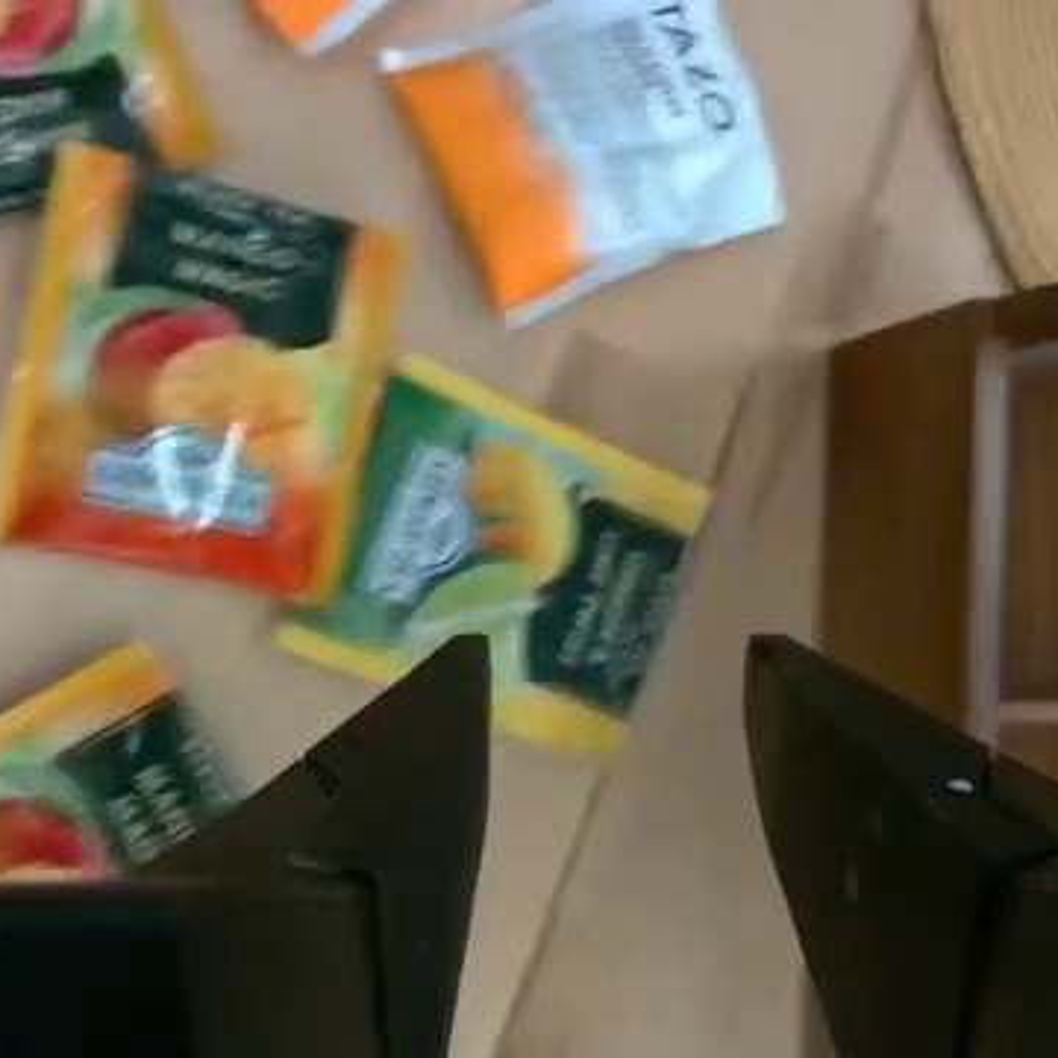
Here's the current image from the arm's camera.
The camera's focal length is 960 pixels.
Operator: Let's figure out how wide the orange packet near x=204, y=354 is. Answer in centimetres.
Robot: That'd be about 6.5cm.
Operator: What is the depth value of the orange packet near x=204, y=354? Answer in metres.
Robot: The depth is 0.183m.
